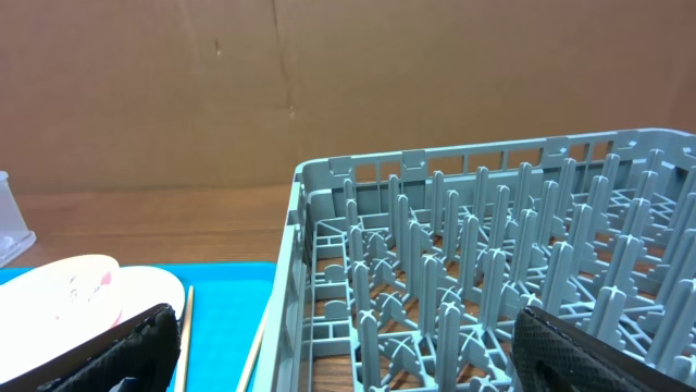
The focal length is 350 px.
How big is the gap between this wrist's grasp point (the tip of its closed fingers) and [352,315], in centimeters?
25.0

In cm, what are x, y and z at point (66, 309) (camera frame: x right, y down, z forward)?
(-27.6, 11.5, 34.7)

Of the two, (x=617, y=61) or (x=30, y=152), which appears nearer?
(x=617, y=61)

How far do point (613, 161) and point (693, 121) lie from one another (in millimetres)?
276

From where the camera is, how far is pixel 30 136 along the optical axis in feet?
2.171

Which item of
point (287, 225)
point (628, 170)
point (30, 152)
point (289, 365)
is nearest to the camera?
point (289, 365)

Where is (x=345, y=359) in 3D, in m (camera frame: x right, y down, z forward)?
(0.000, 0.141, 0.299)

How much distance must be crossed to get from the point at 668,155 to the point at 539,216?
0.221m

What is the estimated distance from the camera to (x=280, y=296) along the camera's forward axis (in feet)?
0.752

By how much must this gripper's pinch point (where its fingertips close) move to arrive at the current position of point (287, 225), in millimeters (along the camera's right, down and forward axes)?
(-50, -7, 213)

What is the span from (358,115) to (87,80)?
0.472m

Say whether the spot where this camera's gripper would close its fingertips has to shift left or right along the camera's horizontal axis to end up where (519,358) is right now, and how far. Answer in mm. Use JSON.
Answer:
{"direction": "right", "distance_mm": 46}

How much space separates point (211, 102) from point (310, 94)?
173 millimetres

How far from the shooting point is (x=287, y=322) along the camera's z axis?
0.226 meters

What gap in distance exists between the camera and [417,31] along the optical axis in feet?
1.742

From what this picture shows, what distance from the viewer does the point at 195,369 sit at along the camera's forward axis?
297 millimetres

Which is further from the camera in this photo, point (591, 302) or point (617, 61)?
point (617, 61)

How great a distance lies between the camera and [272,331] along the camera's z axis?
0.202 meters

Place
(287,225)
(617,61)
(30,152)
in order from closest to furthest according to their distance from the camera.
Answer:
(287,225), (617,61), (30,152)

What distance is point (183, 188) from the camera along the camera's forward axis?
67.9 centimetres

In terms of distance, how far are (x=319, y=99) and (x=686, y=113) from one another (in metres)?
0.584

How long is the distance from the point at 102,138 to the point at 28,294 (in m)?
0.383

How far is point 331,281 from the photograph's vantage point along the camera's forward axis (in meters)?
0.367

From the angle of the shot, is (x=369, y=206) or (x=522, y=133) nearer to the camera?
(x=369, y=206)

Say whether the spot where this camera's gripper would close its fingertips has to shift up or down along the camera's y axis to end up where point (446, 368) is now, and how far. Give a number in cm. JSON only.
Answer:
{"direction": "down", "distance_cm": 8.3}

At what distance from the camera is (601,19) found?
19.96 inches

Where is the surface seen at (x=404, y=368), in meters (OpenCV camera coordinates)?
(0.046, 0.135, 0.273)
